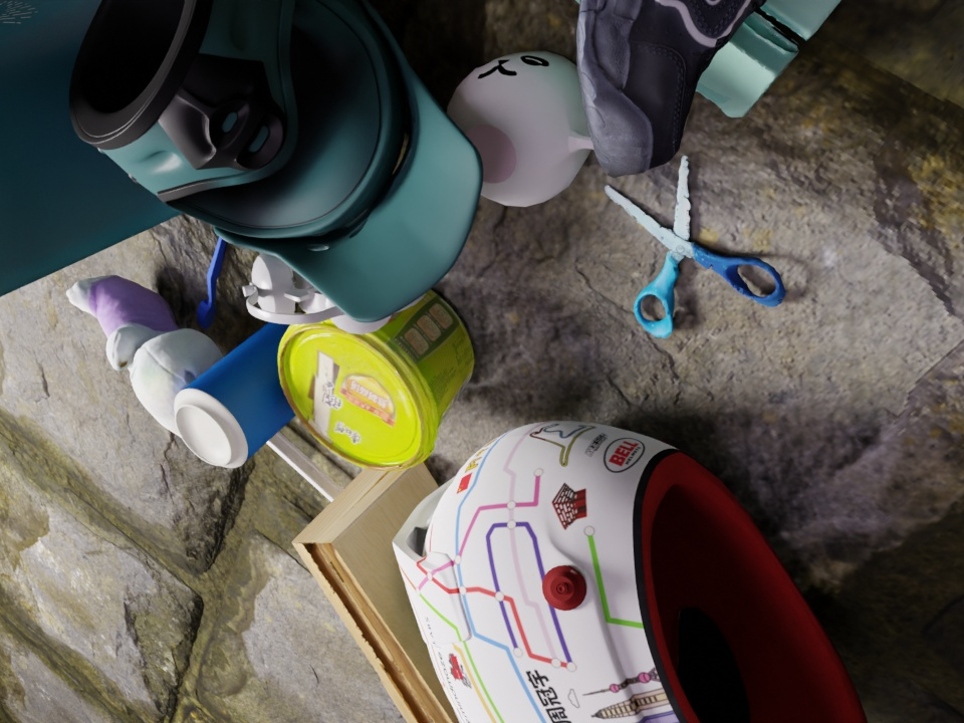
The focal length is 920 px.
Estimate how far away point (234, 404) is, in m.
0.76
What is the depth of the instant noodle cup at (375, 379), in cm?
73.1
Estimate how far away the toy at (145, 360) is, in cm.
88.0
